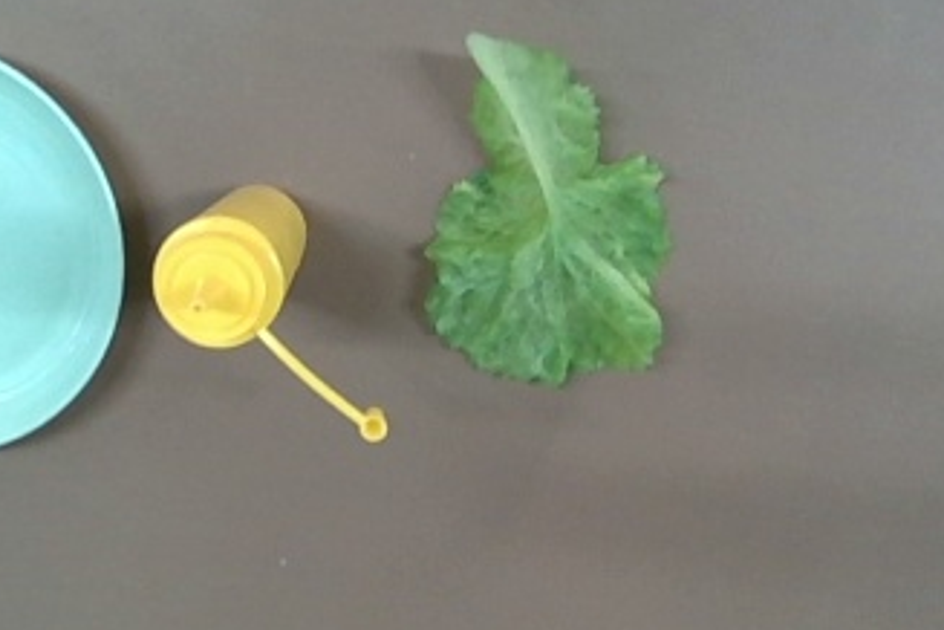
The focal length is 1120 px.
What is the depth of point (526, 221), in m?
0.522
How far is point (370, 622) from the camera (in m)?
0.588
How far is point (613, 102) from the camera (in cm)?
52.0
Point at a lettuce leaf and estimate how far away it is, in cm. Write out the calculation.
Pixel: (547, 229)
Edge pixels: (527, 379), (585, 84)
Apparent span = √((585 - 527)² + (379 - 84)²) = 301 px
Actual span ≈ 14.2 cm
Depth = focal length × actual span / apparent span = 1120 × 14.2 / 301 = 52.8 cm
